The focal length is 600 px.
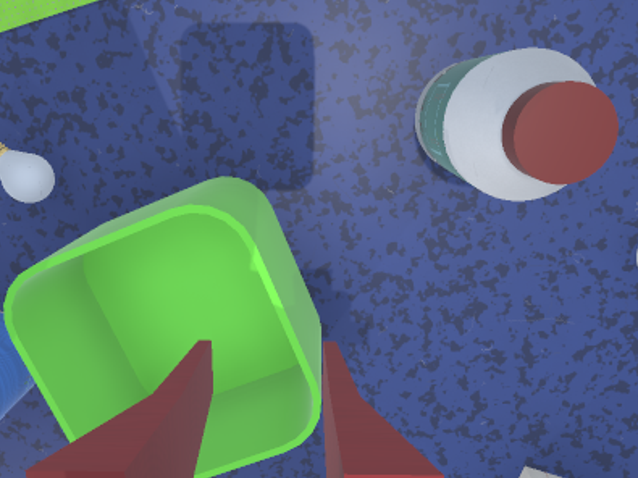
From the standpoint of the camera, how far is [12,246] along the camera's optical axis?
1.026ft

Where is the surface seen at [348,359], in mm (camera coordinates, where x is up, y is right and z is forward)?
(-67, 16, 327)

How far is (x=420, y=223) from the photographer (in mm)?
309

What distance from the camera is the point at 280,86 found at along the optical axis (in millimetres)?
293

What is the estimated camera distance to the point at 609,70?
11.46 inches

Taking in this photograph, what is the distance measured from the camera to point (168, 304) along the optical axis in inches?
12.47

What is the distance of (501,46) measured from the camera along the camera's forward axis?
0.947 ft

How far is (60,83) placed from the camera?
0.961 feet

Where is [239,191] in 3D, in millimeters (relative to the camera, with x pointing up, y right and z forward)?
(22, -37, 275)

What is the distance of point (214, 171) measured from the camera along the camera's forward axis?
303mm

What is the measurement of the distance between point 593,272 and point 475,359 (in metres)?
0.07

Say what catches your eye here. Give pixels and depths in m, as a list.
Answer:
- bin [168,302]: 0.317 m
- bulb [18,170]: 0.280 m
- bottle [517,123]: 0.179 m
